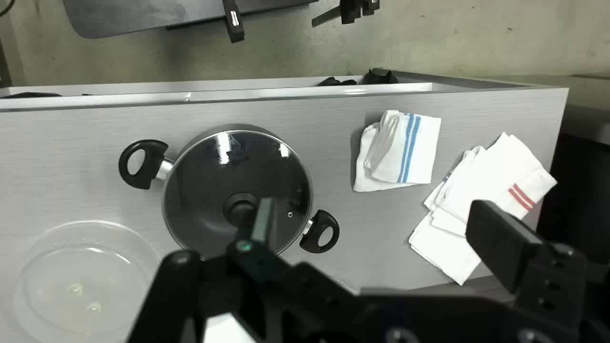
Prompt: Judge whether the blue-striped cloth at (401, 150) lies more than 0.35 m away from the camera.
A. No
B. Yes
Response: B

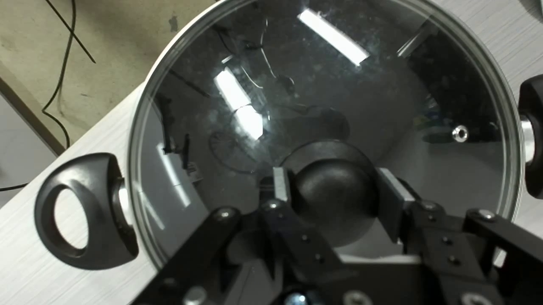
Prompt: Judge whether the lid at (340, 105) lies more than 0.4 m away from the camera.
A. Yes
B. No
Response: B

